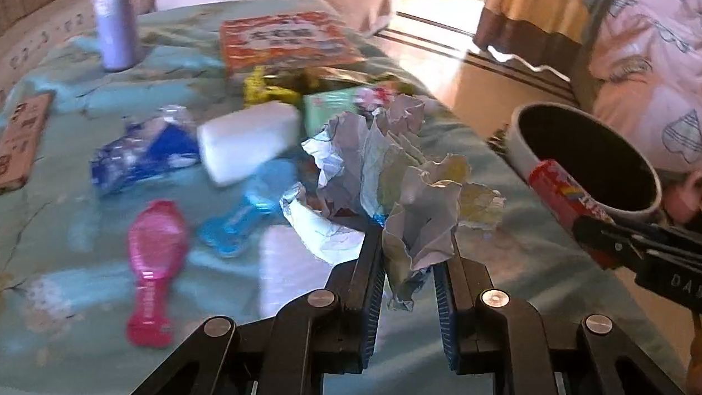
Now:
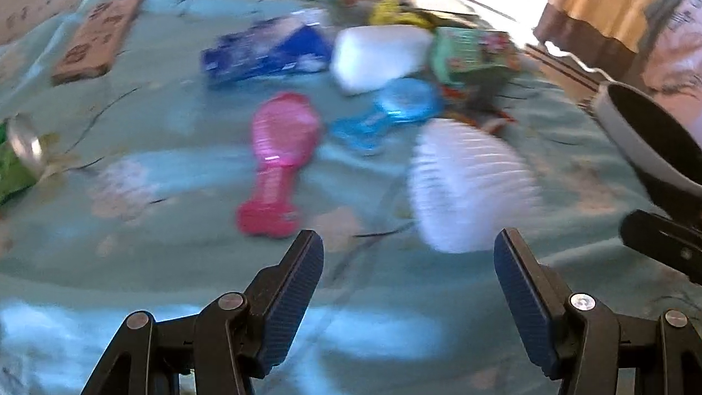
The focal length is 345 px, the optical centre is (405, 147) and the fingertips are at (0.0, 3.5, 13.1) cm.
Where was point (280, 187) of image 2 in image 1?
[155, 301]
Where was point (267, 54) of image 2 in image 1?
[137, 162]
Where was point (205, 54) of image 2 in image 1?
[92, 166]
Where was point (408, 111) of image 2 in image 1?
[271, 202]
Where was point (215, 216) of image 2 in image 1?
[112, 330]
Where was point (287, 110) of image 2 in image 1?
[156, 222]
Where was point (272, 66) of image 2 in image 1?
[146, 172]
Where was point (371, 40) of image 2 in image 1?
[228, 132]
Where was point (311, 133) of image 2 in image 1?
[176, 243]
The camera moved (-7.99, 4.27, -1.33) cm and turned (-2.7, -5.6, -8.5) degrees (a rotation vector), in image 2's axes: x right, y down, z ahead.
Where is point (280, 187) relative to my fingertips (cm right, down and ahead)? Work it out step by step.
Same point in image 1: (155, 301)
Lens distortion: too large to triangulate
Depth by eye ≈ 19.0 cm
Right of the camera ≈ -7.3 cm
Down from the camera ≈ 2.4 cm
From the fingertips = (right, down, depth) - fingertips = (-7.3, 2.4, 19.0) - (0.0, 3.5, 13.1) = (-7.3, -1.1, 5.9) cm
Would closing now pinch that exact spot? no
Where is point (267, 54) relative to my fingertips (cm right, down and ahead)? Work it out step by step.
Same point in image 1: (137, 162)
Lens distortion: too large to triangulate
Depth by eye ≈ 24.0 cm
Right of the camera ≈ -10.4 cm
Down from the camera ≈ -7.0 cm
From the fingertips = (right, down, depth) - fingertips = (-10.4, -7.0, 24.0) - (0.0, 3.5, 13.1) = (-10.4, -10.5, 10.9) cm
Would closing now pinch that exact spot? no
